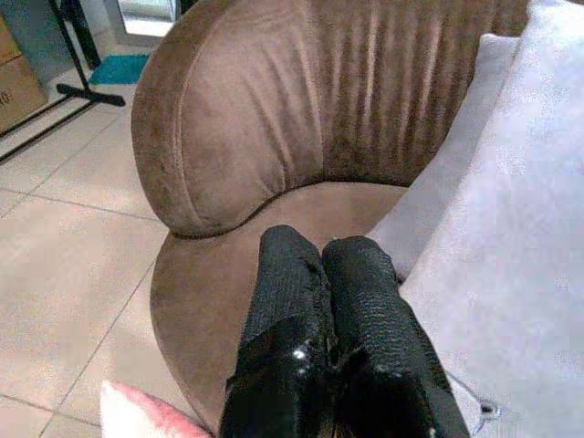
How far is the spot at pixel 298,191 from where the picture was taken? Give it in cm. Maybe 70 cm.
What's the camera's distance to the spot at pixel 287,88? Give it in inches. The camera is 23 in from the spot at pixel 287,88.
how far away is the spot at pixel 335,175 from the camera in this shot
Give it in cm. Around 71 cm.
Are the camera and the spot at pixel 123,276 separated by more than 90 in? no
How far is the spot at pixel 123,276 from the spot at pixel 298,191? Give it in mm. That's roughly 609 mm.
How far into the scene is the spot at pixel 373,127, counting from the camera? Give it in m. The camera is 0.64 m from the spot at pixel 373,127.
